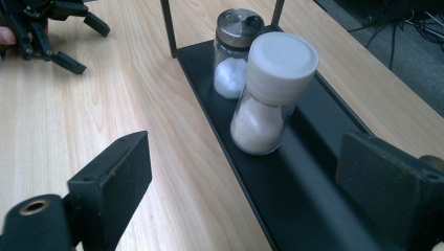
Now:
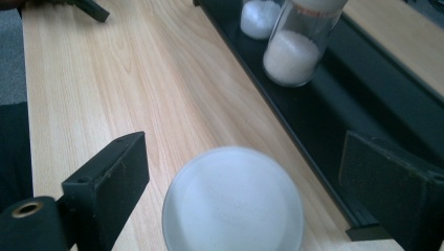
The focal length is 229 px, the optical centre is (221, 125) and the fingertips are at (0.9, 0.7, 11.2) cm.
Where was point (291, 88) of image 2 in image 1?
[258, 154]
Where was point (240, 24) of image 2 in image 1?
[213, 83]
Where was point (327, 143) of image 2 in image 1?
[288, 217]
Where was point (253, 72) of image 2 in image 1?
[222, 136]
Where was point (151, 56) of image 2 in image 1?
[124, 114]
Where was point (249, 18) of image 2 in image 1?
[221, 80]
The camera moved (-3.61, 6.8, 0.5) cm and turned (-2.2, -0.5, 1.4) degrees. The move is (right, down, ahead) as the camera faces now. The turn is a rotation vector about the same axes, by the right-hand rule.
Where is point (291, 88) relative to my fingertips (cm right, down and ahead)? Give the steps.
Match in image 1: (258, 154)
Lens distortion: small
Corrected for the turn = (258, 154) rotated by (2.2, 0.5, -1.4) degrees = (260, 144)
Disparity in y = 144 - 88 = 56 px
Pixels from centre = 144 - 125 = 19 px
Depth = (focal length × move down - pixels from centre × move ahead) / disparity = (229 × 6.8 - 19 × 0.5) / 56 = (1557.2 - 9.5) / 56 = 1547.7 / 56 = 27.6 cm
Right of the camera = (x - centre x) × depth / focal length = (291 - 221) × 27.6 / 229 = 8.4 cm
Down from the camera = (y - centre y) × depth / focal length = (88 - 125) × 27.6 / 229 = -4.5 cm
Offset = (right, down, depth) - fingertips = (8.4, -4.5, 27.6) - (0.9, 0.7, 11.2) = (7.5, -5.2, 16.4) cm
If I closed now, would that point be between the fingertips? no
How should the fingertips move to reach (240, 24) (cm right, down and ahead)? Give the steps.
Match in image 1: (213, 83)
Lens distortion: small
Corrected for the turn = (213, 83) rotated by (2.2, 0.5, -1.4) degrees = (214, 74)
Disparity in y = 74 - 24 = 50 px
Pixels from centre = 74 - 125 = -51 px
Depth = (focal length × move down - pixels from centre × move ahead) / disparity = (229 × 6.8 - (-51) × 0.5) / 50 = (1557.2 - (-25.5)) / 50 = 1582.7 / 50 = 31.7 cm
Right of the camera ≈ 2.6 cm
Down from the camera ≈ -14.2 cm
Offset = (right, down, depth) - fingertips = (2.6, -14.2, 31.7) - (0.9, 0.7, 11.2) = (1.7, -14.9, 20.5) cm
If I closed now, would that point be between the fingertips? no
